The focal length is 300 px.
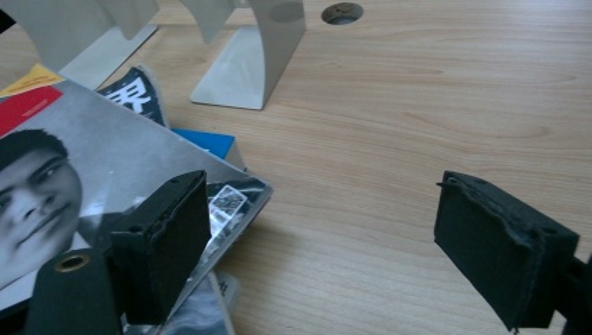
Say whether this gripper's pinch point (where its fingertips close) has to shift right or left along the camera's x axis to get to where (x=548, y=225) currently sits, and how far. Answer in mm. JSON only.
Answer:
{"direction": "right", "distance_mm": 44}

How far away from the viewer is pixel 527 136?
21.7 cm

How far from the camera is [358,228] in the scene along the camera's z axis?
0.653 ft

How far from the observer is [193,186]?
88mm

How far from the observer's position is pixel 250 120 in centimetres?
27.4

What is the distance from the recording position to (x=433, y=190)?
0.672 ft

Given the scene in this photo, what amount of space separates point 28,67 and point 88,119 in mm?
293

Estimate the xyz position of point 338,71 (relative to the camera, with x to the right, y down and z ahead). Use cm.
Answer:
(4.2, -9.2, 29.2)

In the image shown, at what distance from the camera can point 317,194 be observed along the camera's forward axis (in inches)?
8.61

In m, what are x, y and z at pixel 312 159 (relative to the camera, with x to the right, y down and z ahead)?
(0.013, -0.006, 0.237)

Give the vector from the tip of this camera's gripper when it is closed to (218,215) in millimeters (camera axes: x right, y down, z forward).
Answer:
(-49, 19, 47)

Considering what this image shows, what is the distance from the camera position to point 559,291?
0.06m

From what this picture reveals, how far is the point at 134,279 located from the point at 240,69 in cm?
28.4

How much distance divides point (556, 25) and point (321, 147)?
0.25m

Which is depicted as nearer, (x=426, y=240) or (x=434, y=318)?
(x=434, y=318)

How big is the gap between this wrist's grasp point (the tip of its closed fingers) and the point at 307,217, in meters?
0.10

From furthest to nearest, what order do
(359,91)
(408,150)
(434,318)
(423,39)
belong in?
(423,39) → (359,91) → (408,150) → (434,318)

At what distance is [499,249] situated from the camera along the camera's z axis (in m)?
0.07

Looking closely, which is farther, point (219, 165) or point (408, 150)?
point (408, 150)

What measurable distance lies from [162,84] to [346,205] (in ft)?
0.81

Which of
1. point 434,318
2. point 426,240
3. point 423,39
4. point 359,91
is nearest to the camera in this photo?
point 434,318

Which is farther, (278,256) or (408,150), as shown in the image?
(408,150)

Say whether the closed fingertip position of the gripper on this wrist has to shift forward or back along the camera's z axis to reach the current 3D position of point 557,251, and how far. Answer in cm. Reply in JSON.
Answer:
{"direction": "back", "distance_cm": 5.3}

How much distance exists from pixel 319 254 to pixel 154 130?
0.451ft

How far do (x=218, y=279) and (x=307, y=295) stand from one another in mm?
55

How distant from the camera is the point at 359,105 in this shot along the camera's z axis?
262 millimetres

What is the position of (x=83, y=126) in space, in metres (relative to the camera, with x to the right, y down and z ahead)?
(-0.154, -0.030, 0.218)
